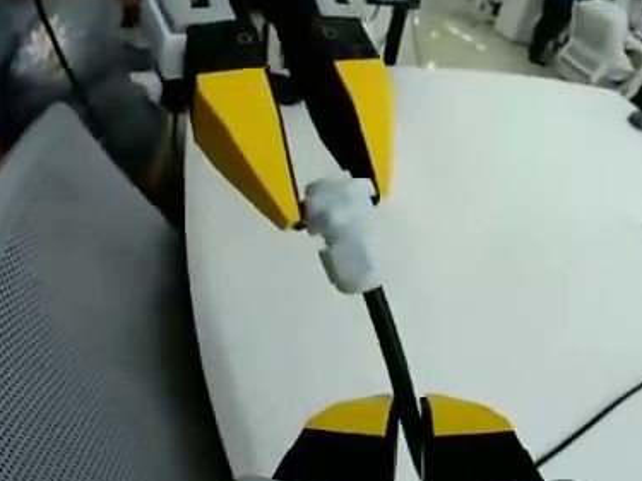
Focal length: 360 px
The spot at pixel (124, 365) is at a depth of 9.0 inches.
The actual distance between the spot at pixel (603, 47) and the spot at pixel (110, 67) is close to 103.5 inches.
The spot at pixel (177, 28) lies at roughly 3.7 inches from the camera.
The 3D distance between the spot at pixel (124, 365) and the spot at pixel (588, 358) comes to 15.7 inches.
Along the camera's viewing axis, the spot at pixel (110, 67) is 20.6 inches out.
Looking at the spot at pixel (603, 47) and the spot at pixel (238, 315), the camera sits closer to the spot at pixel (238, 315).
In this image, the depth of the spot at pixel (606, 336) is roughly 10.9 inches.
